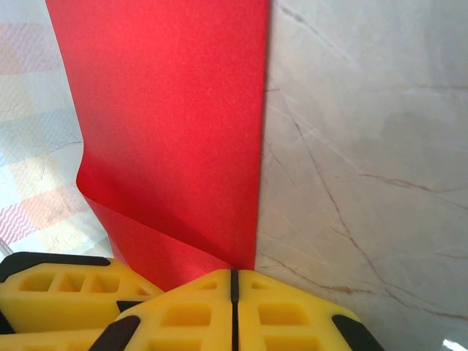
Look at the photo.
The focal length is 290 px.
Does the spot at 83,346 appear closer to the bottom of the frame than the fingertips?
yes
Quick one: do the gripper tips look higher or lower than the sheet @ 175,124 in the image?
lower
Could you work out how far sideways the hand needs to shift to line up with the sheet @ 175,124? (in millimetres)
left: 17 mm
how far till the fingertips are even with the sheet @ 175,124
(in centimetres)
1.4 cm
